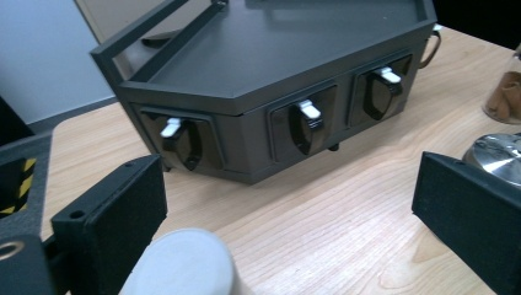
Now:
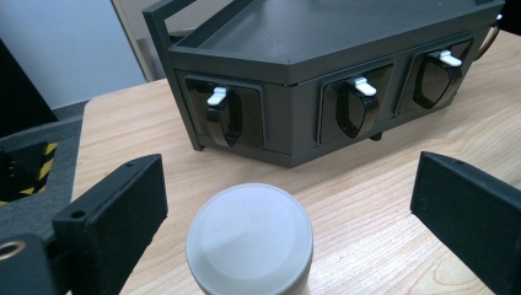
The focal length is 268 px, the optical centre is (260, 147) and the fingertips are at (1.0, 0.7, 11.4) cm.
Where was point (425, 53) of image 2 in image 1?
[367, 72]
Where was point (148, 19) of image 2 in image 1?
[96, 60]
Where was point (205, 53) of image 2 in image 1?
[156, 88]
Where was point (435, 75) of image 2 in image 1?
[381, 89]
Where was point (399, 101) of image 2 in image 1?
[350, 115]
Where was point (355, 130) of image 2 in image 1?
[308, 147]
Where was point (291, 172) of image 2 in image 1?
[254, 188]
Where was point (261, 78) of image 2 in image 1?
[210, 109]
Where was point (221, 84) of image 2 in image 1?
[174, 115]
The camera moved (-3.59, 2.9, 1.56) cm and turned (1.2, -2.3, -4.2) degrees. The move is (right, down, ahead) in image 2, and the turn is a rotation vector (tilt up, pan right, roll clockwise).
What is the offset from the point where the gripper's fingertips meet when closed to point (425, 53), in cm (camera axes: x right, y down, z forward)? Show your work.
In image 1: (367, 72)
Lens distortion: small
With the camera's turn undone = (367, 72) rotated by (-1.2, 2.3, 4.2) degrees = (384, 85)
Shift in x = 384 - 425 = -41 px
Pixels from centre = 384 - 260 = 124 px
Depth = (focal length * move right - pixels from centre * move ahead) / shift = (268 * (-3.59) - 124 * 1.56) / (-41) = (-962.12 - 193.44) / (-41) = -1155.56 / (-41) = 28.2 cm
Right of the camera ~ 17.5 cm
Down from the camera ~ -10.1 cm
Offset = (right, down, depth) - fingertips = (17.5, -10.1, 28.2) - (1.0, 0.7, 11.4) = (16.5, -10.8, 16.8) cm
Would closing now pinch that exact spot? no
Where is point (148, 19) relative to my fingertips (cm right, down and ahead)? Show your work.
In image 1: (96, 60)
Lens distortion: small
With the camera's turn undone = (96, 60) rotated by (-1.2, 2.3, 4.2) degrees = (118, 57)
Shift in y = 57 - 19 = 38 px
Pixels from centre = 57 - 147 = -90 px
Depth = (focal length * move down - pixels from centre * move ahead) / shift = (268 * 2.9 - (-90) * 1.56) / 38 = (777.2 - (-140.4)) / 38 = 917.6 / 38 = 24.1 cm
Right of the camera ~ -10.2 cm
Down from the camera ~ -11.7 cm
Offset = (right, down, depth) - fingertips = (-10.2, -11.7, 24.1) - (1.0, 0.7, 11.4) = (-11.2, -12.4, 12.7) cm
Would closing now pinch that exact spot? no
